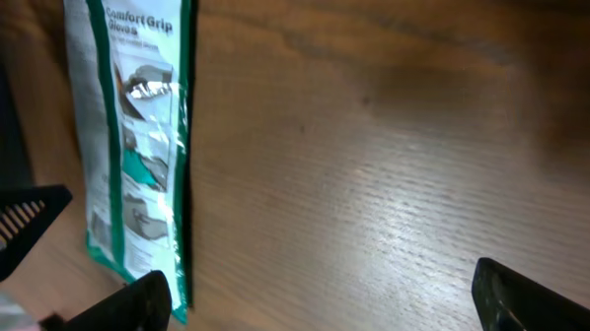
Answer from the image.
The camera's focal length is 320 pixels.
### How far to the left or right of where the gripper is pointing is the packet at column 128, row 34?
11.2 cm to the left

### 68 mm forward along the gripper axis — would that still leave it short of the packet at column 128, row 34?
yes

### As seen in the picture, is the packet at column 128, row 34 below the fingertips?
no

